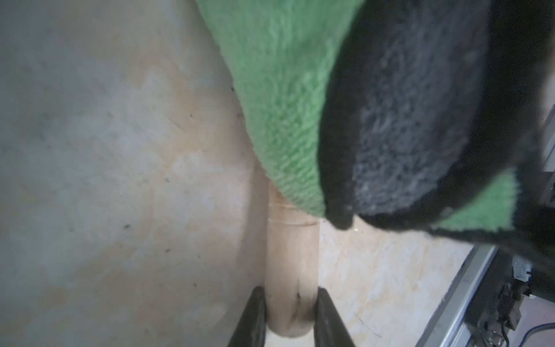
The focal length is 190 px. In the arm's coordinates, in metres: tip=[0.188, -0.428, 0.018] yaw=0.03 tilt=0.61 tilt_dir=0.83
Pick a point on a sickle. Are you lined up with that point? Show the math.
Sickle: at (291, 264)
Spot straight below the gripper: (284, 293)
Error right in the image ≈ -0.005 m, ignoring height (the point only appears right of the landing spot because of the viewpoint)
Error up in the image ≈ 0.021 m
Image right, in the arm's axes = (cos(yaw), sin(yaw)) = (cos(0.03), sin(0.03)) = (1.000, 0.030)
Image up, in the arm's axes = (-sin(yaw), cos(yaw)) = (-0.030, 1.000)
Move = error right × image right + error up × image up = -0.005 × (1.000, 0.030) + 0.021 × (-0.030, 1.000) = (-0.006, 0.021) m
Target = tip + move = (0.188, -0.428) + (-0.006, 0.021) = (0.182, -0.407) m
Distance to move = √((-0.006)² + 0.021²) = 0.022 m
Lined up (within 0.02 m)? 0.022 ≥ 0.02, so no
